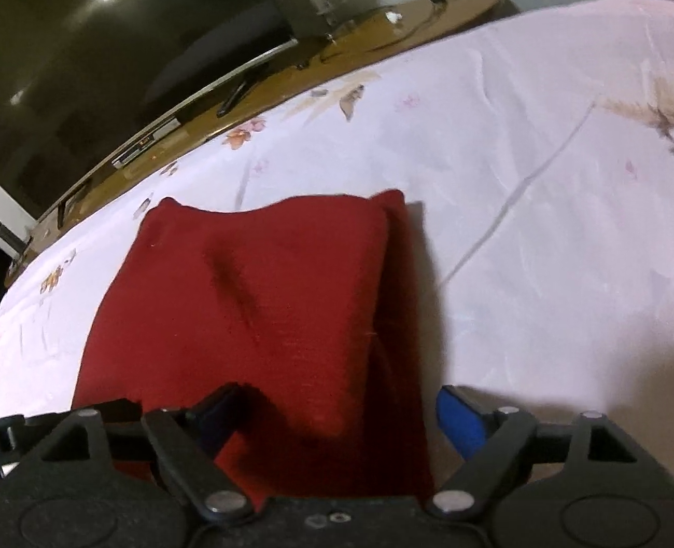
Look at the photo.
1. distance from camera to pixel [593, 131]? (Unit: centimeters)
20.2
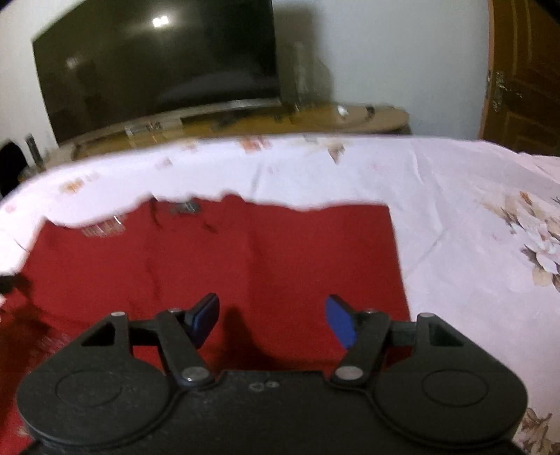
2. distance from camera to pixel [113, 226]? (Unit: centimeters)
28.9
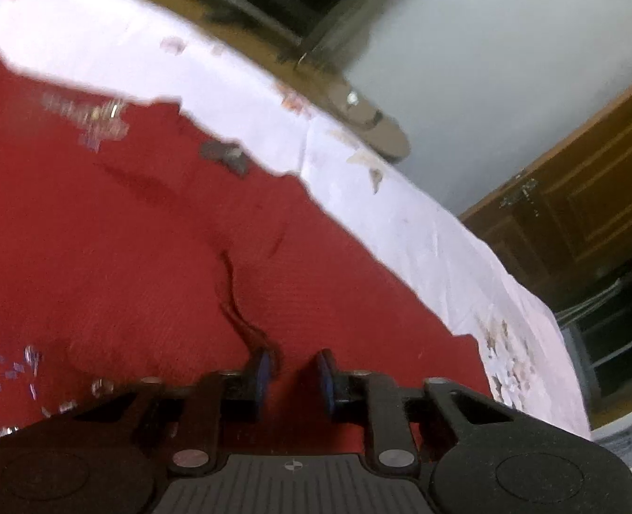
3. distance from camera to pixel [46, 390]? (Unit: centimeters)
9.4
